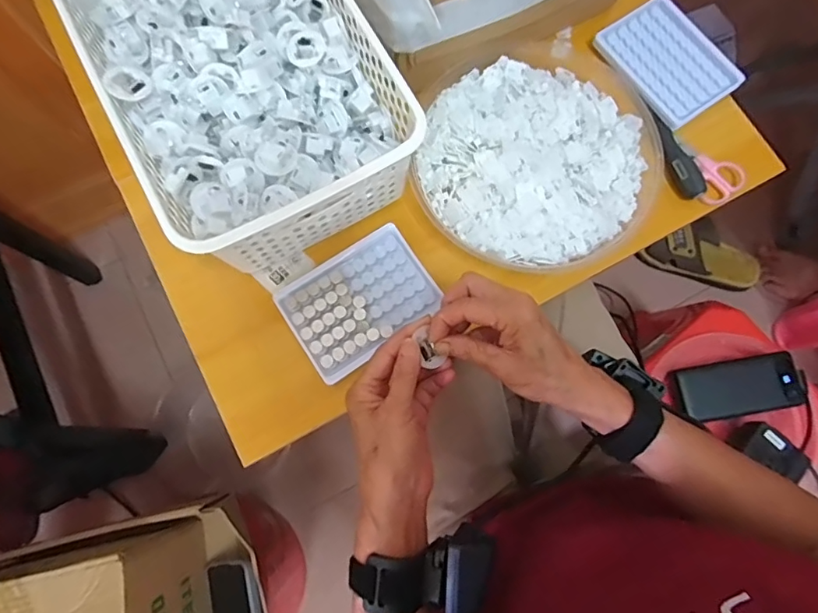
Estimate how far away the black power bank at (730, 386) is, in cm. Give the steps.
Opposite edges: (675, 399), (803, 375)
Actual span ≈ 17.5 cm
Span in the image = √((803 - 675)² + (399 - 375)²) = 130 px
Focal length ≈ 500 px
Distance from the camera = focal length × actual span / span in the image = 500 × 17.5 / 130 = 67.3 cm
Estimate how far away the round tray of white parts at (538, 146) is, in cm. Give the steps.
Opposite edges: (414, 160), (659, 160)
Actual span ≈ 24.0 cm
Span in the image = 659 - 414 = 245 px
Distance from the camera = focal length × actual span / span in the image = 500 × 24.0 / 245 = 49.0 cm
